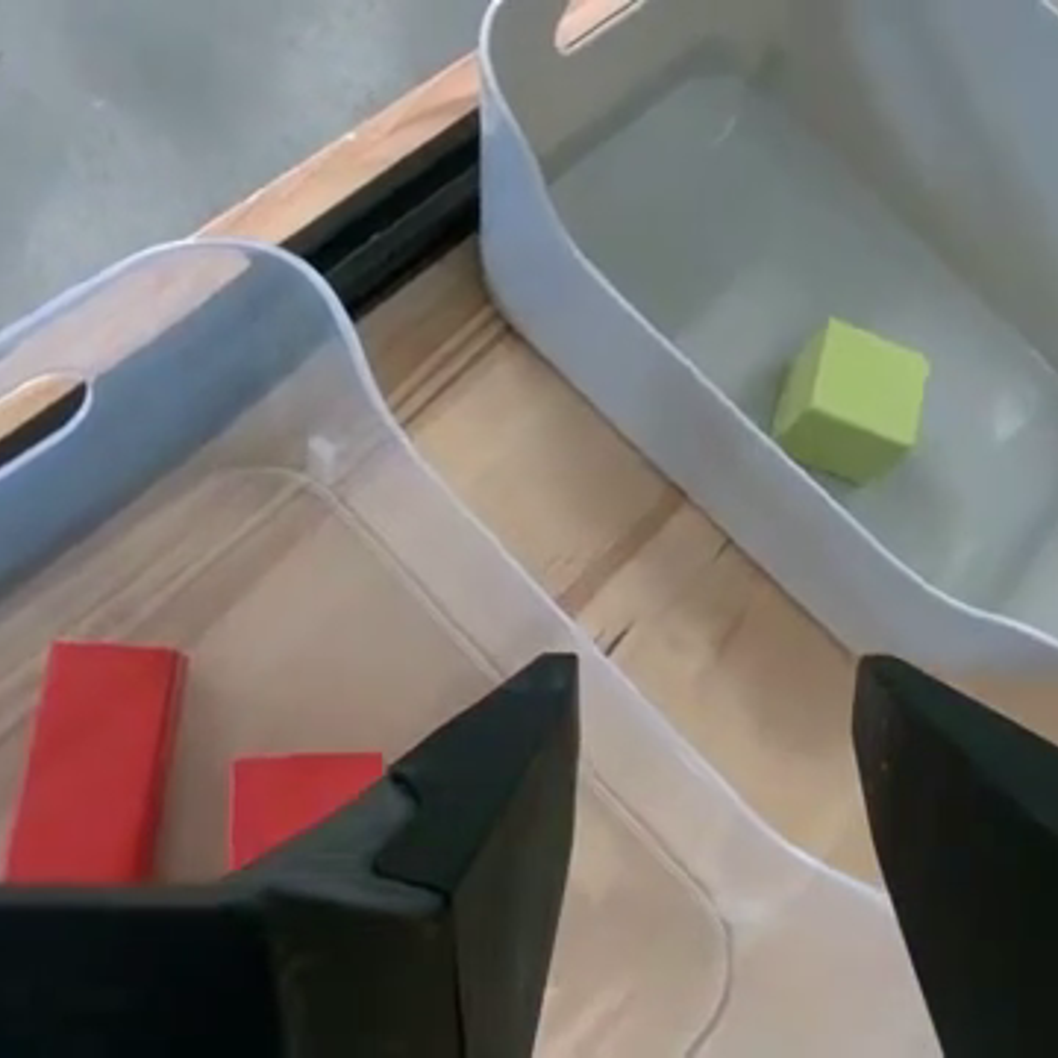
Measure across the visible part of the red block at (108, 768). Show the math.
Physical size ≈ 2.6 cm
Edge pixels: (29, 755), (162, 778)
Apparent size = √((162 − 29)² + (778 − 755)²) = 135 px
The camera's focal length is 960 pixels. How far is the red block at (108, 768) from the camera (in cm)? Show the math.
Depth = focal length × physical size ÷ apparent size = 960 × 2.6 ÷ 135 = 18.5 cm
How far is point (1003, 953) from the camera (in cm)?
7.4
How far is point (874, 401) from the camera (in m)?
0.25
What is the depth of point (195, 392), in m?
0.21
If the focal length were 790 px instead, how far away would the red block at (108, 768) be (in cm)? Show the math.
Depth = focal length × physical size ÷ apparent size = 790 × 2.6 ÷ 135 = 15.2 cm
